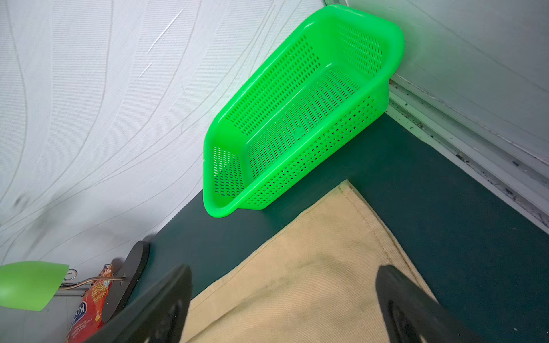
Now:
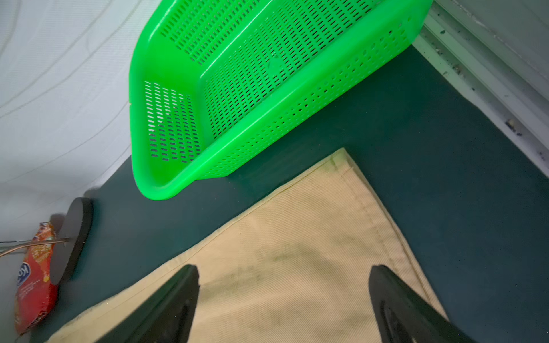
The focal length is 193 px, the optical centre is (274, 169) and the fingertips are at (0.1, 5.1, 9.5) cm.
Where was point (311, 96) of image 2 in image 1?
[321, 144]
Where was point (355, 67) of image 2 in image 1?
[350, 124]
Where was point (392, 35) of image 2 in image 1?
[370, 104]
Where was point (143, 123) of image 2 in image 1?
[211, 171]
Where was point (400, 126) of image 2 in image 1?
[384, 162]
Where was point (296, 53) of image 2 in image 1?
[312, 122]
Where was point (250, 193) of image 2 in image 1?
[280, 220]
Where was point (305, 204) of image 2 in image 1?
[322, 221]
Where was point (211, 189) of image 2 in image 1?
[249, 222]
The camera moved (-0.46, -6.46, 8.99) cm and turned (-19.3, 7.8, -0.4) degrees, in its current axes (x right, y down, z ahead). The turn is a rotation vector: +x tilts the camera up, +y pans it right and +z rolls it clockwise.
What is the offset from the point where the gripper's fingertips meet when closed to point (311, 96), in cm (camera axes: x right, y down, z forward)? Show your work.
In image 1: (321, 144)
Lens distortion: small
With the camera's turn undone = (321, 144) rotated by (19.3, -7.8, 0.4) degrees = (298, 74)
Shift in y = 74 - 96 = -22 px
Pixels from centre = 74 - 169 = -95 px
Depth = (focal length * move down - pixels from centre * move ahead) / shift = (193 * (-6.46) - (-95) * 8.99) / (-22) = (-1246.78 - (-854.05)) / (-22) = -392.73 / (-22) = 17.9 cm
Right of the camera ≈ 3.4 cm
Down from the camera ≈ -6.4 cm
From the fingertips = (right, down, depth) - fingertips = (3.4, -6.4, 17.9) - (0.1, 5.1, 9.5) = (3.3, -11.5, 8.4) cm
Between the fingers? no
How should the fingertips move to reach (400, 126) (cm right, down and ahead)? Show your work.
In image 1: (384, 162)
Lens distortion: small
With the camera's turn undone = (384, 162) rotated by (19.3, -7.8, 0.4) degrees = (358, 97)
Shift in x = 358 - 400 = -42 px
Pixels from centre = 358 - 274 = 84 px
Depth = (focal length * move right - pixels from centre * move ahead) / shift = (193 * (-0.46) - 84 * 8.99) / (-42) = (-88.78 - 755.16) / (-42) = -843.94 / (-42) = 20.1 cm
Right of the camera ≈ 13.1 cm
Down from the camera ≈ -4.2 cm
From the fingertips = (right, down, depth) - fingertips = (13.1, -4.2, 20.1) - (0.1, 5.1, 9.5) = (13.0, -9.3, 10.6) cm
Between the fingers? no
